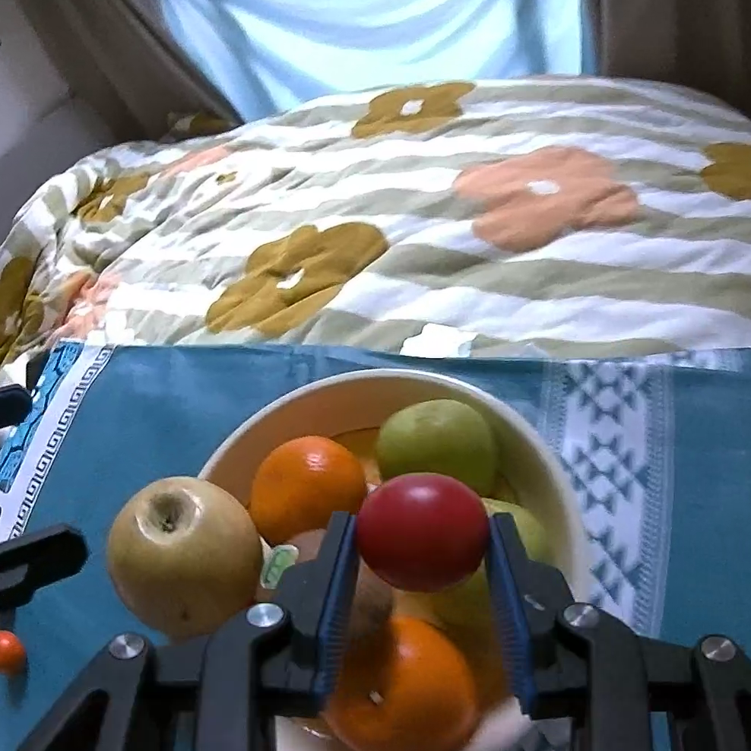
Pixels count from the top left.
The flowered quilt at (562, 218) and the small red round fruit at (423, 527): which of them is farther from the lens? flowered quilt
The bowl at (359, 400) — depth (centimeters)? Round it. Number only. 24
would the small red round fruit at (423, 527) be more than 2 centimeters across yes
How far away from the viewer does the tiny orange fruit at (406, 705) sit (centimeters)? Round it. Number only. 13
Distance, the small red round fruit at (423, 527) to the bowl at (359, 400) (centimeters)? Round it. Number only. 14
